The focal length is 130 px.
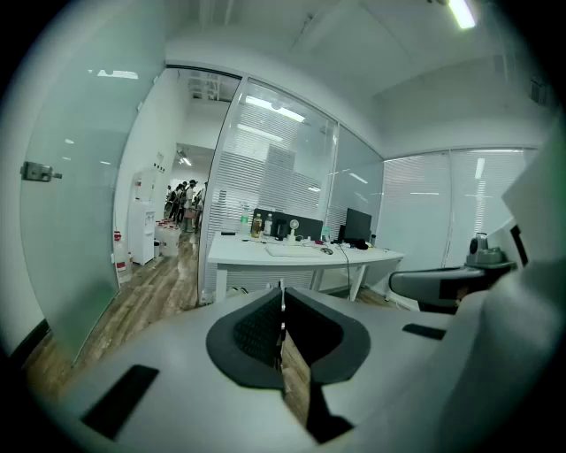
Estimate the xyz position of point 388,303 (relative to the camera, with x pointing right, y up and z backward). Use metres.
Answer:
(1.585, -1.184, -1.514)

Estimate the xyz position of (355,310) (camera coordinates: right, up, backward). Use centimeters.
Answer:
(4.1, -4.7, -6.1)

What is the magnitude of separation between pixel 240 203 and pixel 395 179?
2487 millimetres

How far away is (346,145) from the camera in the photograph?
1.56 metres

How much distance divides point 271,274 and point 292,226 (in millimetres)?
551

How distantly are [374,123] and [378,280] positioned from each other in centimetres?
275.9

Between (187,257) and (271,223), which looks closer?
(271,223)

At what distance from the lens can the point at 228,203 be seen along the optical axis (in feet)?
3.64

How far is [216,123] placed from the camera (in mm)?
2389

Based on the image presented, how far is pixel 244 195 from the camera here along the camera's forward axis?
45.76 inches

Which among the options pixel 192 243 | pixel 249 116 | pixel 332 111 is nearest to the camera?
pixel 249 116

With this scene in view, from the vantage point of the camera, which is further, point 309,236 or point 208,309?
point 309,236

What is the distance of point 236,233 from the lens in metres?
1.16

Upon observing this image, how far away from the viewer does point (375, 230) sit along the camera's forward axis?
2036 millimetres

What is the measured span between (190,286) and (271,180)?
1511mm

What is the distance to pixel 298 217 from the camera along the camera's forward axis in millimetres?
1327

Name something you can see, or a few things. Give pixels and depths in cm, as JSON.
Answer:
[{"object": "white table", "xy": [238, 256], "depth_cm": 62.2}]

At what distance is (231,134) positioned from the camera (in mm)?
1036
